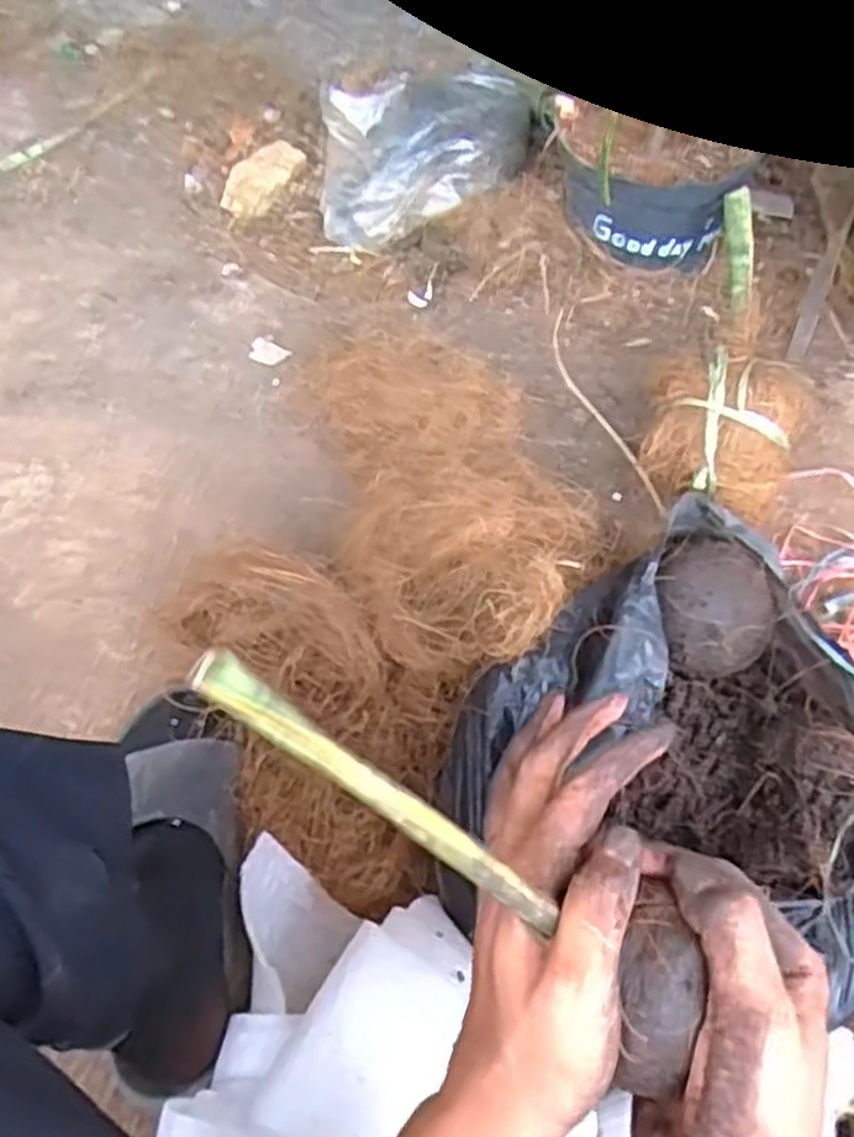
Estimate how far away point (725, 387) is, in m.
0.645
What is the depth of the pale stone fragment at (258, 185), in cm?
92.3
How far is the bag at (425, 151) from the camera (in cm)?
86.1
